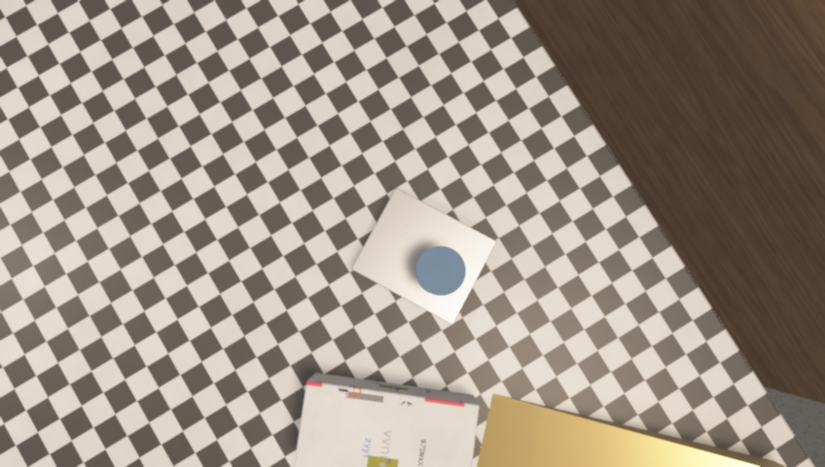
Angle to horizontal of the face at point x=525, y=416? 14 deg.
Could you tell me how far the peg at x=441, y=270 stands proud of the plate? 32 millimetres.
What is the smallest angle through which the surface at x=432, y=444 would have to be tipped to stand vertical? 90 deg.
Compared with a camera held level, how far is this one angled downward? 85 deg.
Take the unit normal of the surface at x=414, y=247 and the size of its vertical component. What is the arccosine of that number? 0 deg.
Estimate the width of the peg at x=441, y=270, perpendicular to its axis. 33 millimetres.
